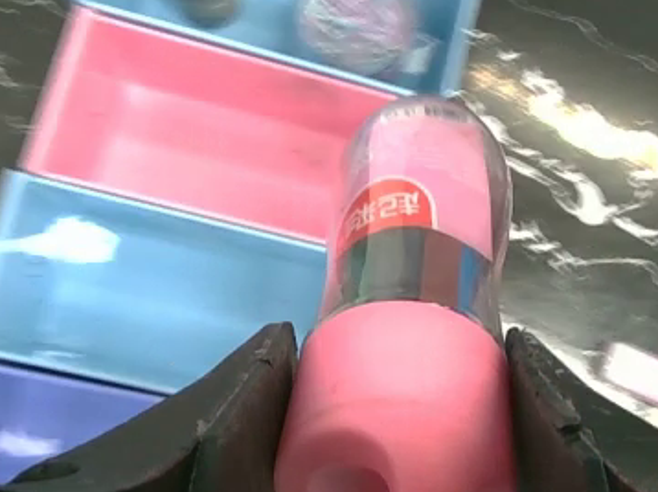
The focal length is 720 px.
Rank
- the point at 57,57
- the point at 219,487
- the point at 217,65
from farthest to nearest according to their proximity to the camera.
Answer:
the point at 57,57 → the point at 217,65 → the point at 219,487

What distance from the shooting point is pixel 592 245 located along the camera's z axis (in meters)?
0.39

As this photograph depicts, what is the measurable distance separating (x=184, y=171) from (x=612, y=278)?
240 mm

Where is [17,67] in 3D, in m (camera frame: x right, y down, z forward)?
(-0.159, -0.092, 0.388)

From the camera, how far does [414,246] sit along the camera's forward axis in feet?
0.48

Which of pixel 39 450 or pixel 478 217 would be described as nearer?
pixel 478 217

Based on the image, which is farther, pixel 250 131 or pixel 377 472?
pixel 250 131

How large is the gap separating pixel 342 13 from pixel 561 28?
0.460 ft

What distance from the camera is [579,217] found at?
39.2 centimetres

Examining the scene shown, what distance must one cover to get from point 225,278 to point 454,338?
0.841ft

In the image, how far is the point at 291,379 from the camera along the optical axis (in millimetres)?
134

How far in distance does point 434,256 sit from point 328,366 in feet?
0.12

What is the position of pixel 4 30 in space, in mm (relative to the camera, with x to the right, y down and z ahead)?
(-166, -111, 390)

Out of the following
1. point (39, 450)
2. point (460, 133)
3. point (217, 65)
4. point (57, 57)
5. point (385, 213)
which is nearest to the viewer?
point (385, 213)

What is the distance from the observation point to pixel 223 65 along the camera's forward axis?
0.33 m

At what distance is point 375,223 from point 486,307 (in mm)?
30

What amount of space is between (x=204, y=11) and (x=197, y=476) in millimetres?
335

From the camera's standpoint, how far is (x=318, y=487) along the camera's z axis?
11.6 cm

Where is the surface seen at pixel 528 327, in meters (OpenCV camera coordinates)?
(0.109, 0.045, 0.382)

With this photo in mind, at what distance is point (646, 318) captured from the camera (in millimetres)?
386

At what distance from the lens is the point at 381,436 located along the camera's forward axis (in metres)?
0.11

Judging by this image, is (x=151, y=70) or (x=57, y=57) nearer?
(x=151, y=70)

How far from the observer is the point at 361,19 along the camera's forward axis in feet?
1.16
